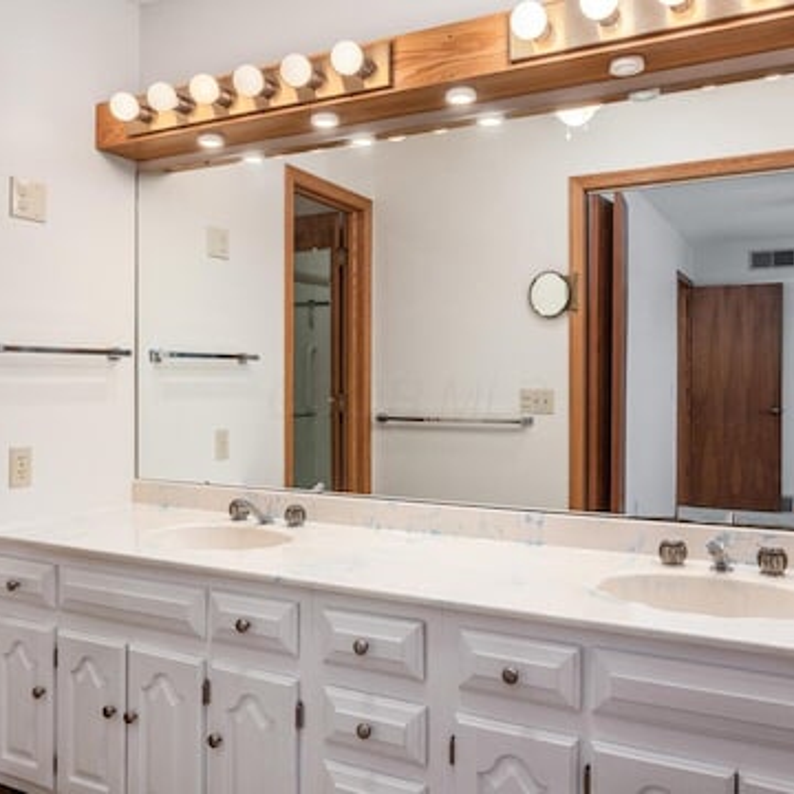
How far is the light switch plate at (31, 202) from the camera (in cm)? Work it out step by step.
Edges: (29, 179), (29, 221)
True span ≈ 11.9 cm
Apparent span = 221 - 179 = 42 px
Focal length ≈ 810 px
Depth = focal length * true span / apparent span = 810 * 11.9 / 42 = 229.5 cm
